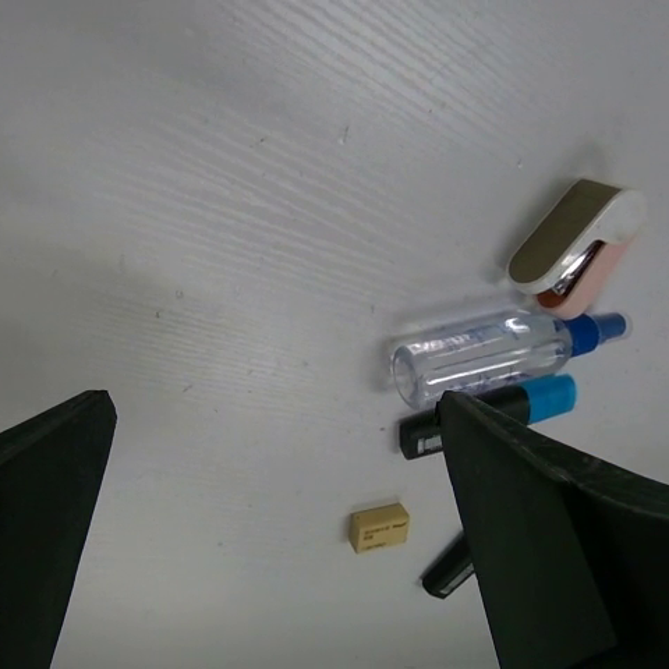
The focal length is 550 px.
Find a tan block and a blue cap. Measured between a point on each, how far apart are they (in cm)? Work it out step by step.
Tan block: pixel (379, 527), depth ≈ 31.3 cm
Blue cap: pixel (552, 397), depth ≈ 30.6 cm
Gap across the image ≈ 12.2 cm
Depth gap = 31.3 - 30.6 = 0.7 cm
Distance = sqrt(gap across the image^2 + depth gap^2) = sqrt(12.2^2 + 0.7^2) = 12.2 cm
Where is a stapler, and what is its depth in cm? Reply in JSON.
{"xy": [574, 241], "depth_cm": 24.5}
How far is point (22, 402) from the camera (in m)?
0.222
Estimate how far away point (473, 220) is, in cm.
25.2
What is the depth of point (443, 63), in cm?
21.4
